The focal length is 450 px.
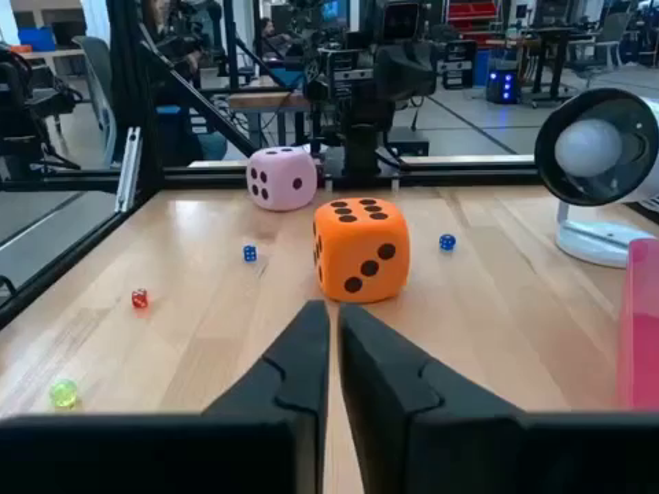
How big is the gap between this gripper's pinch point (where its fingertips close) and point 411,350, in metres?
0.033

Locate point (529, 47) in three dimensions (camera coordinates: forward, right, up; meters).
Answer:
(4.888, 2.110, 2.123)

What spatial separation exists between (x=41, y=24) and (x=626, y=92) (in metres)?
5.281

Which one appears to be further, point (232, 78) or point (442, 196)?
point (232, 78)

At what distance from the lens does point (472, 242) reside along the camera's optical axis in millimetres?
547

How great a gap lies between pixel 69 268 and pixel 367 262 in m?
0.348

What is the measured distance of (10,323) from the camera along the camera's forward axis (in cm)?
40.0

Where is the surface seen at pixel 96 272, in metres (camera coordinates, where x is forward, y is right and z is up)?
(0.487, -0.265, -0.029)

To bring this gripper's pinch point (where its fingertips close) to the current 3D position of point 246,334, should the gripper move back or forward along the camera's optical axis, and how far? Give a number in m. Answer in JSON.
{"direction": "forward", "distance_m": 0.273}

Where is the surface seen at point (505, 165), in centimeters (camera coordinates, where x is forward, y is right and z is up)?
(77.5, 29.5, 13.8)

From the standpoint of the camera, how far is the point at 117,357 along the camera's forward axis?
353mm

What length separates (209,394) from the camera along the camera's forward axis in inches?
12.50

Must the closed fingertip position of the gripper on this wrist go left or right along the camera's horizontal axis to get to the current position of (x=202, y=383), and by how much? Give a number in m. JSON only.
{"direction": "left", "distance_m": 0.097}

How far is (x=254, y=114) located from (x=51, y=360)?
5.973 feet

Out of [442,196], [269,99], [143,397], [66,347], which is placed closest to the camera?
[143,397]

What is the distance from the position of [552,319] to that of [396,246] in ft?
0.485

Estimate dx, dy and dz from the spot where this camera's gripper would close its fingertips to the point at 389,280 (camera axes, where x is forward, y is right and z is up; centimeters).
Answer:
(30.9, 5.2, -1.3)

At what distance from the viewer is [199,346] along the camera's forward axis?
0.367 m

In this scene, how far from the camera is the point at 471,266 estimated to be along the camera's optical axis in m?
0.489

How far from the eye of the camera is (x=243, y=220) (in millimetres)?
622

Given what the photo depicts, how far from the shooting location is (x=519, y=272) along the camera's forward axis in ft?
1.572

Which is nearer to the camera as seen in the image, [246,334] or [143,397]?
[143,397]

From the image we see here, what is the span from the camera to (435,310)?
415mm

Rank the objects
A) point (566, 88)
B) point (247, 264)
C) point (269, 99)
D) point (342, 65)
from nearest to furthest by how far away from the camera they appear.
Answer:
1. point (247, 264)
2. point (342, 65)
3. point (269, 99)
4. point (566, 88)

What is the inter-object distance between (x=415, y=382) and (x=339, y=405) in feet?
0.845

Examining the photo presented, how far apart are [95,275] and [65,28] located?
4.943m

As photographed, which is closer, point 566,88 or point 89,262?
point 89,262
